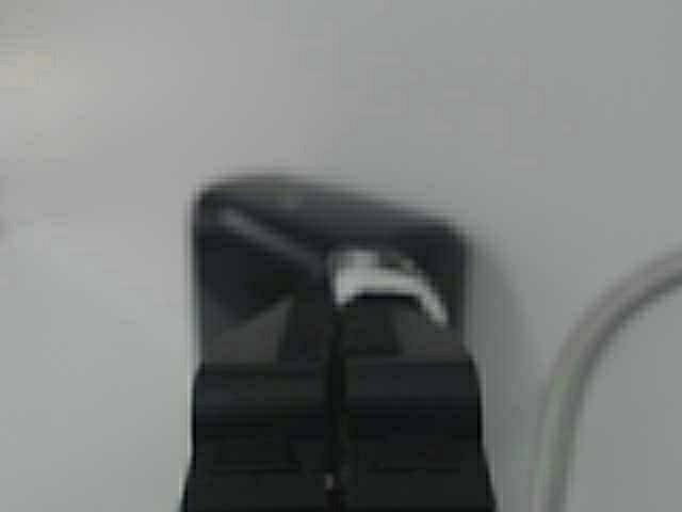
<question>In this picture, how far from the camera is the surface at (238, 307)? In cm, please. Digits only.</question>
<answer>66.9</answer>
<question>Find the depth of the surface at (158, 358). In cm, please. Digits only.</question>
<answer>116.5</answer>
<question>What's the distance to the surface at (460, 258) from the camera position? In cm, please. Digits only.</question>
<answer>62.6</answer>
